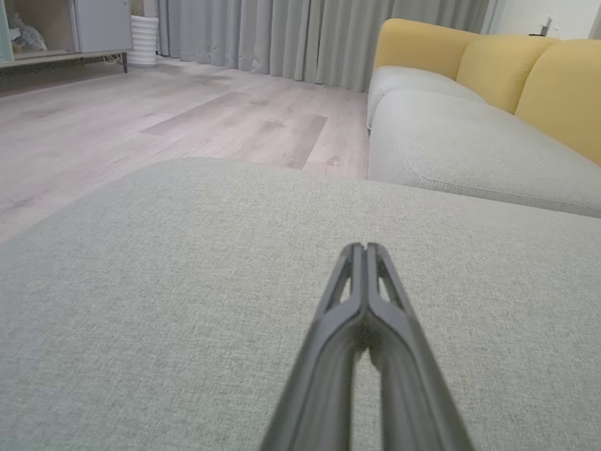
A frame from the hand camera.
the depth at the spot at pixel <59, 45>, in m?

2.29 m.

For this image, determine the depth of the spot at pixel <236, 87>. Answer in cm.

281 cm.

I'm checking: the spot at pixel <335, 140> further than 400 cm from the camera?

No.

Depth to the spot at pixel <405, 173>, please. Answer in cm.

69 cm.

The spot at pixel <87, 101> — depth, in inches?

80 in.

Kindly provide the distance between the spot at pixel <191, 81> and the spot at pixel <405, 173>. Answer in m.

2.53 m.

